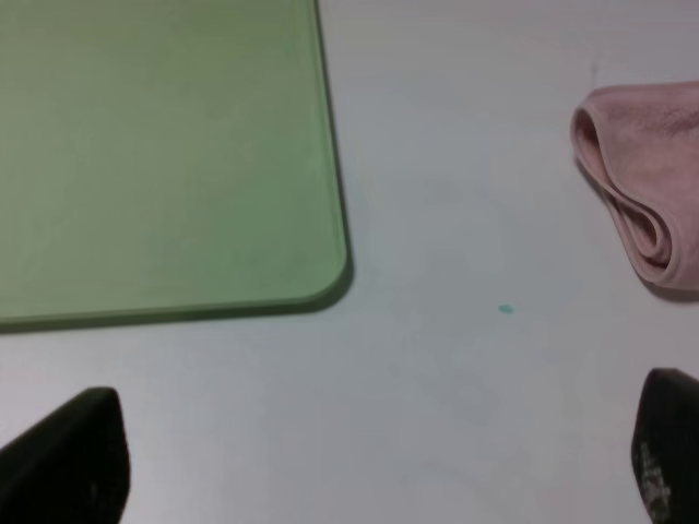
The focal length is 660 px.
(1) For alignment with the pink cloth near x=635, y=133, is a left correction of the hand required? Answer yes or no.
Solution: No
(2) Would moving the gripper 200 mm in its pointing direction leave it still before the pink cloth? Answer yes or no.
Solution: Yes
